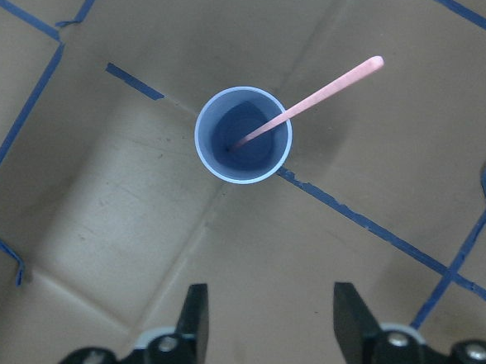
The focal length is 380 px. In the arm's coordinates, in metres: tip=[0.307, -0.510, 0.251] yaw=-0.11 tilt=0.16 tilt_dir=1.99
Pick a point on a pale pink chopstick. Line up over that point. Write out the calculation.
Pale pink chopstick: pixel (374, 64)
Going straight down, the gripper lands at: (274, 230)
Offset right in the image ≈ 0.058 m
Offset up in the image ≈ 0.115 m
Image right, in the arm's axes = (cos(yaw), sin(yaw)) = (cos(-0.11), sin(-0.11)) = (0.994, -0.110)
Image up, in the arm's axes = (-sin(yaw), cos(yaw)) = (0.110, 0.994)
Move = offset right × image right + offset up × image up = 0.058 × (0.994, -0.110) + 0.115 × (0.110, 0.994) = (0.070, 0.108) m
Target = tip + move = (0.307, -0.510) + (0.070, 0.108) = (0.377, -0.402) m
Distance to move = √(0.070² + 0.108²) = 0.129 m
Lined up to begin with (within 0.02 m)? 0.129 ≥ 0.02, so no
